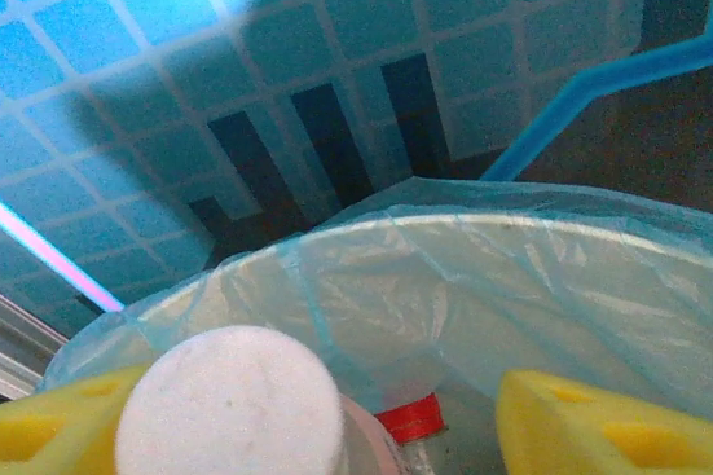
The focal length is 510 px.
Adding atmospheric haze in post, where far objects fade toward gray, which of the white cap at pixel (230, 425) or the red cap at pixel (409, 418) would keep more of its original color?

the white cap

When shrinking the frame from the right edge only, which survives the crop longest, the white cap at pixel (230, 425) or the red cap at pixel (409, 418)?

the white cap

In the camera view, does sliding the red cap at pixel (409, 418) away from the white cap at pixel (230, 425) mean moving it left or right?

right

